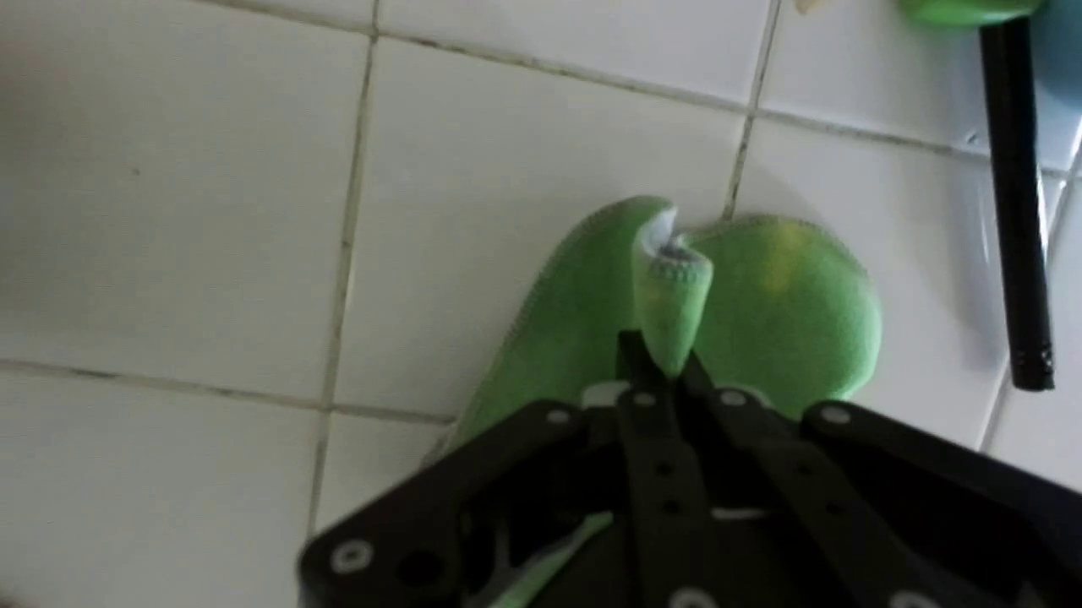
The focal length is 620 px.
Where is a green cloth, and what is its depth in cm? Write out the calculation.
Location: (783, 320)
Edge pixels: (513, 325), (874, 294)
Size in the image = sqrt((874 - 513)**2 + (325 - 294)**2) = 362 px
Actual size ~ 11.2 cm
Distance from the camera = focal length * actual size / size in the image = 620 * 11.2 / 362 = 19.2 cm
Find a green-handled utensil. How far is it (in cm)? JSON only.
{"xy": [1013, 203], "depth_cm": 18.6}
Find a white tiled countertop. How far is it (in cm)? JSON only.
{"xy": [211, 219], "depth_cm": 17.7}
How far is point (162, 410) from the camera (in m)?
0.187
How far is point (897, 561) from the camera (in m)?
0.076
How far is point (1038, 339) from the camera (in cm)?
19.6
